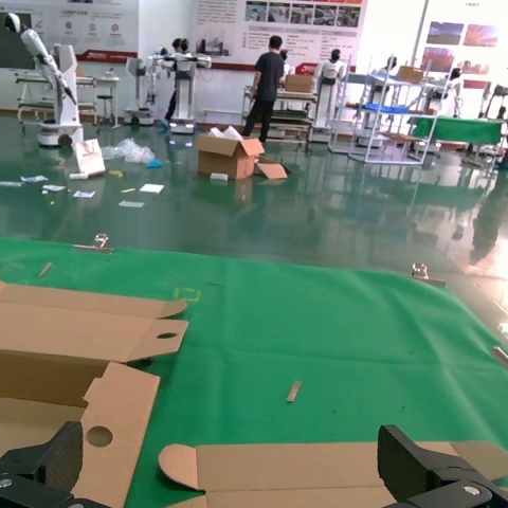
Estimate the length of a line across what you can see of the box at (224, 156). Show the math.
Real size ≈ 55.5 cm
Endpoints: (199, 154), (254, 159)
Apparent size = √((254 − 199)² + (159 − 154)²) = 55 px
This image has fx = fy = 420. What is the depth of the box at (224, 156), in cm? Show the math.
Depth = focal length × real size ÷ apparent size = 420 × 55.5 ÷ 55 = 423.8 cm
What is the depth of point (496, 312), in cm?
207.3
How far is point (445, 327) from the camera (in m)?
0.583
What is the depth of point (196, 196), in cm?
354.3
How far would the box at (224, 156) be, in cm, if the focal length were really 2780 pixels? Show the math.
Depth = focal length × real size ÷ apparent size = 2780 × 55.5 ÷ 55 = 2805.3 cm
